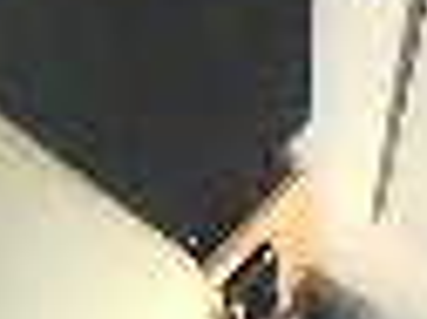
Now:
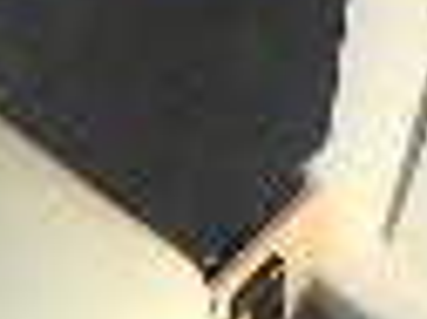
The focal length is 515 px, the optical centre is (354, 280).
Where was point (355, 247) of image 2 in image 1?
[347, 233]
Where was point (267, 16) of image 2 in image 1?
[240, 5]
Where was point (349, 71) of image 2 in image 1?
[328, 59]
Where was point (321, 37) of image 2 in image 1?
[297, 25]
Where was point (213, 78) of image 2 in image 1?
[190, 66]
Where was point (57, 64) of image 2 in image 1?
[38, 55]
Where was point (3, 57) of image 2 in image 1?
out of view
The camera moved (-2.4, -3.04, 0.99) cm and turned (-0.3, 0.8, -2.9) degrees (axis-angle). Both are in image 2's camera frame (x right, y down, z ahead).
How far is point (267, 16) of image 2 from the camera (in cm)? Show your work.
In image 1: (240, 5)
Lens distortion: too large to triangulate
Estimated depth ≈ 47.9 cm
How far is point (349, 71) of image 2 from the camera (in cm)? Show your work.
In image 1: (328, 59)
Lens distortion: too large to triangulate
Estimated depth ≈ 71.9 cm
